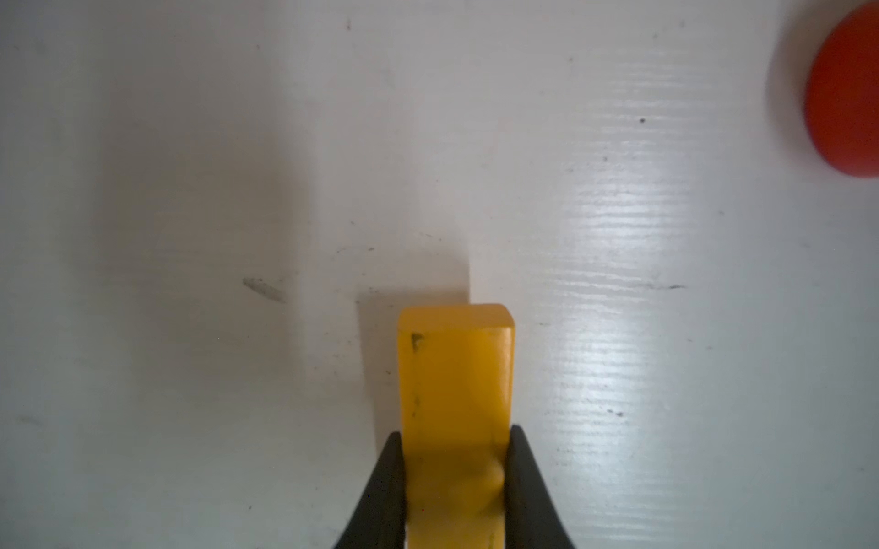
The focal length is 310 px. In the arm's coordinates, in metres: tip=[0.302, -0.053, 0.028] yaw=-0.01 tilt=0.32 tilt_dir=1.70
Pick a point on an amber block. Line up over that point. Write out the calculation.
Amber block: pixel (456, 376)
Going straight down, the gripper lands at: (446, 445)
Error right in the picture ≈ 0.004 m
Error up in the picture ≈ 0.028 m
Picture right, in the arm's axes = (cos(yaw), sin(yaw)) = (cos(-0.01), sin(-0.01)) = (1.000, -0.010)
Picture up, in the arm's axes = (-sin(yaw), cos(yaw)) = (0.010, 1.000)
Move = error right * picture right + error up * picture up = 0.004 * (1.000, -0.010) + 0.028 * (0.010, 1.000) = (0.004, 0.028) m
Goal = tip + move = (0.302, -0.053) + (0.004, 0.028) = (0.306, -0.025) m
Distance to move = sqrt(0.004^2 + 0.028^2) = 0.028 m
Lined up before the move (within 0.02 m)? 0.028 >= 0.02, so no
